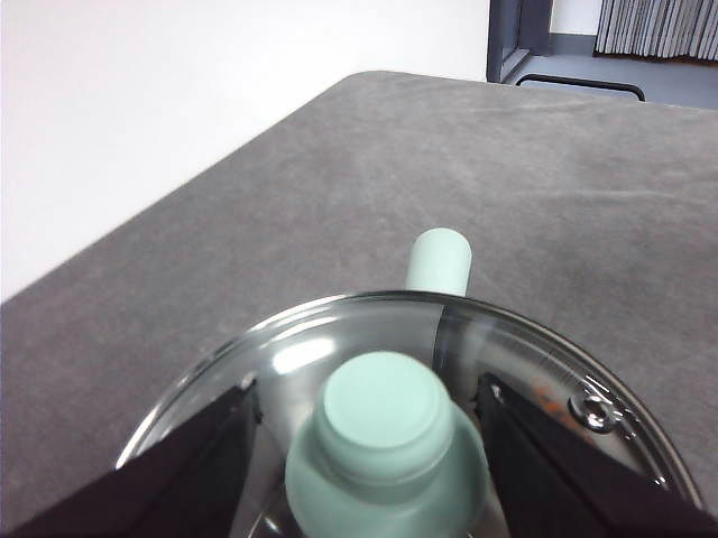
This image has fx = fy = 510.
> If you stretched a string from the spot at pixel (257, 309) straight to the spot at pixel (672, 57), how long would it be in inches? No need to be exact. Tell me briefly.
Close to 129 inches.
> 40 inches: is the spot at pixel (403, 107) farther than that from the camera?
No
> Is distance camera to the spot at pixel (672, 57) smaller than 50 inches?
No
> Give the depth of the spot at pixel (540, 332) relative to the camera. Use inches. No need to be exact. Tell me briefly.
Its depth is about 7 inches.
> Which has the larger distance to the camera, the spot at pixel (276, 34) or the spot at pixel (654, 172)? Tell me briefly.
The spot at pixel (276, 34), I'd say.
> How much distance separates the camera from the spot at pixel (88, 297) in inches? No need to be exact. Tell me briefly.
It's 17 inches away.
